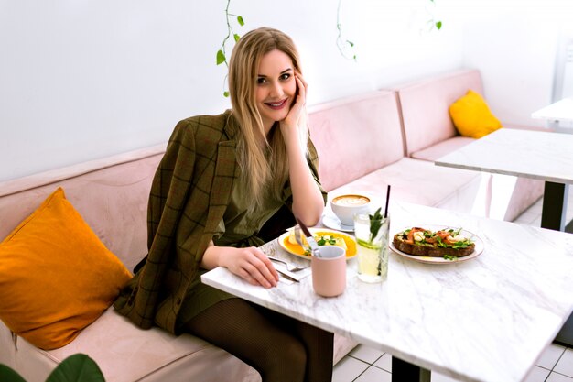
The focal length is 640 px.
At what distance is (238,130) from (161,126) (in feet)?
2.51

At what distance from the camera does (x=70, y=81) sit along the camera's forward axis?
2072 mm

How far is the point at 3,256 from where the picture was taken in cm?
162

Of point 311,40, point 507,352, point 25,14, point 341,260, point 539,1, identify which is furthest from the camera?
point 539,1

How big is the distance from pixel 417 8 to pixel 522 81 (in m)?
0.95

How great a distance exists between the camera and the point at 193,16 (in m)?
2.46

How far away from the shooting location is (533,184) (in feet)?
12.2

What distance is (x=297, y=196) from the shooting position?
1.75 meters

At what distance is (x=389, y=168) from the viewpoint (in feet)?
10.7

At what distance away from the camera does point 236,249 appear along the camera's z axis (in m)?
1.45

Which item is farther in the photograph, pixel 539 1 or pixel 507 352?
pixel 539 1

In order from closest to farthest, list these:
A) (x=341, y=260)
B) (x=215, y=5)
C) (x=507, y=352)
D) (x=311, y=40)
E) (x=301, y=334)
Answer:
1. (x=507, y=352)
2. (x=341, y=260)
3. (x=301, y=334)
4. (x=215, y=5)
5. (x=311, y=40)

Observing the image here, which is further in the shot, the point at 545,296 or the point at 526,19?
the point at 526,19

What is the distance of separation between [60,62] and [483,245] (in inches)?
55.5

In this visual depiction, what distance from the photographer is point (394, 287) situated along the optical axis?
1307 millimetres

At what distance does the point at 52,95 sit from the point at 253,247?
1.00 metres

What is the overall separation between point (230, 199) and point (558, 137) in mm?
1554

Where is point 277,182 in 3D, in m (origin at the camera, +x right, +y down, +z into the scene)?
(-0.02, -0.02, 1.81)

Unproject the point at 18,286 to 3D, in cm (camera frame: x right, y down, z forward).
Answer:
(-66, 24, 159)

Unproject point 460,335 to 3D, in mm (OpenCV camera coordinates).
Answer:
(304, 252, 1115)

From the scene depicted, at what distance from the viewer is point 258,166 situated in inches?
67.5

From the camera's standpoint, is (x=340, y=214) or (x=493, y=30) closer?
(x=340, y=214)

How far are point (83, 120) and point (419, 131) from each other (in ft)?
6.72
